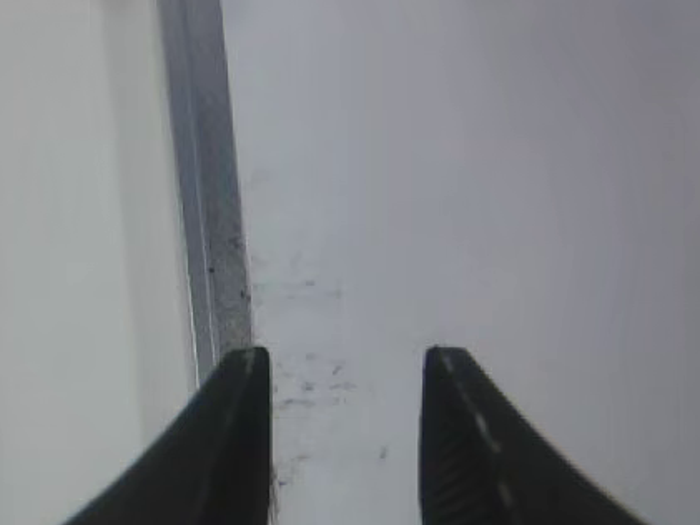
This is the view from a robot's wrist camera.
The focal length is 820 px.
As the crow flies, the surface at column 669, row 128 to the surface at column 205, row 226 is 143 mm.
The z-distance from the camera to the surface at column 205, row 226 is 224 mm.
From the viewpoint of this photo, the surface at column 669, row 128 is 250 mm away.
